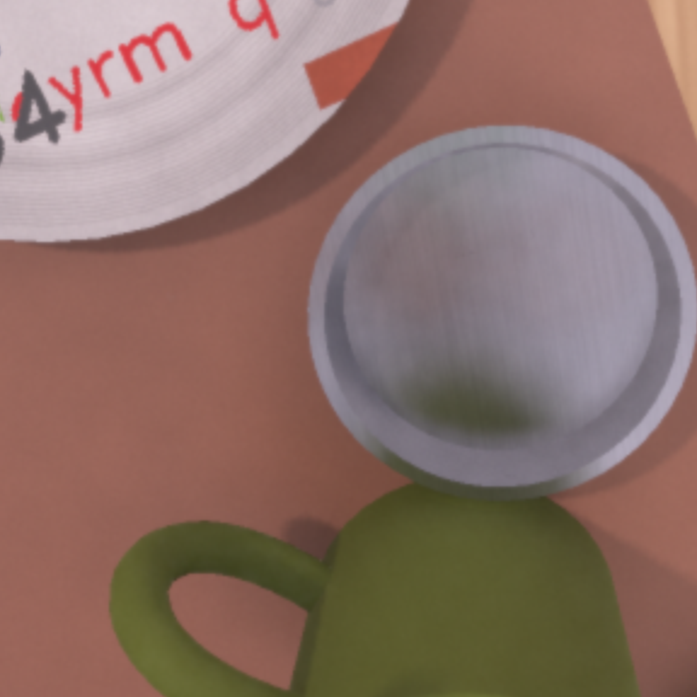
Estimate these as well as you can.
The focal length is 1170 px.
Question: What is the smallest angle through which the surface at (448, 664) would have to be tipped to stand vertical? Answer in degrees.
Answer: 0

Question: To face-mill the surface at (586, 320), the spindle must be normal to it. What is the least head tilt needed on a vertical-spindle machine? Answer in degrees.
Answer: 0

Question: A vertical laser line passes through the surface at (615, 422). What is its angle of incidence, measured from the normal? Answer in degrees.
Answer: 78

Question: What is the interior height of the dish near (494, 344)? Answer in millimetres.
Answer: 12

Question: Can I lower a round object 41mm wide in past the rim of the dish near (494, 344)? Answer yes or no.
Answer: Yes

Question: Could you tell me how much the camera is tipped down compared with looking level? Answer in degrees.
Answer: 72

